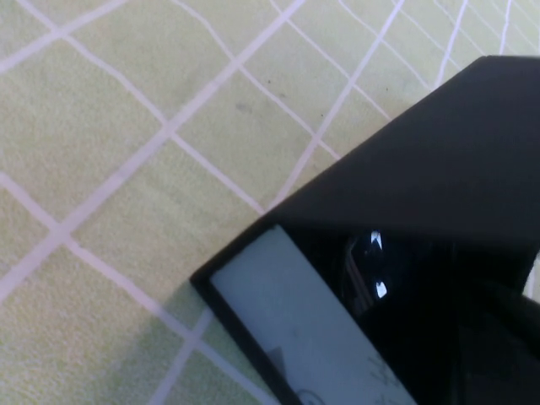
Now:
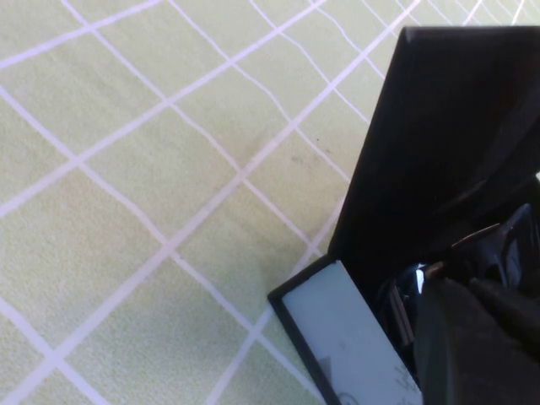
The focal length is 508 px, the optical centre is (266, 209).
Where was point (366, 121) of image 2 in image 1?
[328, 59]
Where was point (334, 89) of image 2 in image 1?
[287, 19]
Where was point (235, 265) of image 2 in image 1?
[162, 250]
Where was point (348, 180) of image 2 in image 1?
[310, 131]
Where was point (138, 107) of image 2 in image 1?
[13, 38]
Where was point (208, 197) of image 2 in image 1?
[121, 160]
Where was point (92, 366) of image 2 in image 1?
out of view
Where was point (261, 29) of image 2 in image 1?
out of view
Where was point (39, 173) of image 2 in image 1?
out of view
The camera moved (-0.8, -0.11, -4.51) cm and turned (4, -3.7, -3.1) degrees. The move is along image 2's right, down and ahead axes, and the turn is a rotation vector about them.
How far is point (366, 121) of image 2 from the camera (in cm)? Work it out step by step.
Same point in image 1: (328, 59)
Lens distortion: small
Without the rotation = (328, 59) rotated by (-4, 3.7, 3.1) degrees = (367, 100)
Parallax in y = 100 − 121 = -21 px
Pixels from centre = 100 − 209 = -109 px
Depth = (focal length × move down − pixels from centre × move ahead) / parallax = (508 × (-0.11) − (-109) × (-4.51)) / (-21) = (-55.88 − 491.59) / (-21) = -547.47 / (-21) = 26.1 cm
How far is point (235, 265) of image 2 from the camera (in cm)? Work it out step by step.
Same point in image 1: (162, 250)
Lens distortion: small
Without the rotation = (162, 250) rotated by (-4, 3.7, 3.1) degrees = (192, 280)
Parallax in x = 192 − 235 = -43 px
Pixels from centre = 192 − 266 = -74 px
Depth = (focal length × move right − pixels from centre × move ahead) / parallax = (508 × (-0.8) − (-74) × (-4.51)) / (-43) = (-406.4 − 333.74) / (-43) = -740.14 / (-43) = 17.2 cm
